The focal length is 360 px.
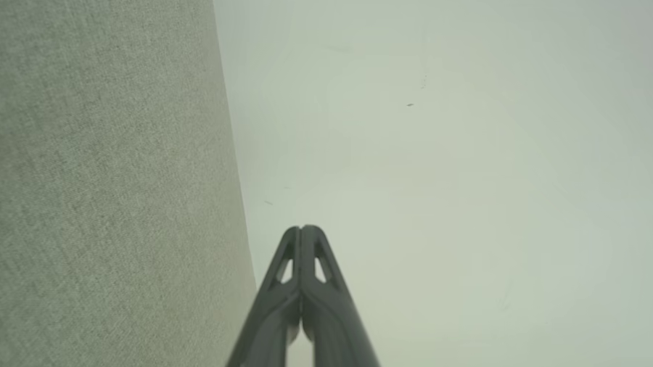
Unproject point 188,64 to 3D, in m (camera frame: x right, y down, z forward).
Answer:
(-0.121, -0.104, 0.305)

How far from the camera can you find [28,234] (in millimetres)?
134

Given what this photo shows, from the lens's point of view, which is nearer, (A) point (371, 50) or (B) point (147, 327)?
(B) point (147, 327)

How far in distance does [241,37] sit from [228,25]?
24mm

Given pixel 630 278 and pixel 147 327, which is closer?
pixel 147 327

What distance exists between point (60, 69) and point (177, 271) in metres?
0.165

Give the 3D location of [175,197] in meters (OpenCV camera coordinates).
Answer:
(-0.117, 0.011, 0.266)

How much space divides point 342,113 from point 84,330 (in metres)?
0.487

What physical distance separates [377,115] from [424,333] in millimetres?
512

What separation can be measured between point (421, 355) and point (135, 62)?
847 mm

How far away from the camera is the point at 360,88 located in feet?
1.876

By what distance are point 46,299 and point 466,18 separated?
0.581 m

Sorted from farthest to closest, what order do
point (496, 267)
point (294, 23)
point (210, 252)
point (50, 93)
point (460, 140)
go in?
point (496, 267) > point (460, 140) > point (294, 23) > point (210, 252) > point (50, 93)

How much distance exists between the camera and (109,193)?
0.185m

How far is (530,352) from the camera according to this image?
0.811m

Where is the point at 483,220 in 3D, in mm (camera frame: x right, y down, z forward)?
(285, 69, 673)

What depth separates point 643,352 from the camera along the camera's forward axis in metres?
0.763

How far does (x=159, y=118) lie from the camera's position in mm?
244

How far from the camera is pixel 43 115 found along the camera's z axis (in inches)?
5.68

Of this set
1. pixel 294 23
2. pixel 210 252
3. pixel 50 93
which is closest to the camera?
pixel 50 93

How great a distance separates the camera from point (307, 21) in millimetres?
527

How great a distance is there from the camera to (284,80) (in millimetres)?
564

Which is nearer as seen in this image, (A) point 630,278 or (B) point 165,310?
(B) point 165,310
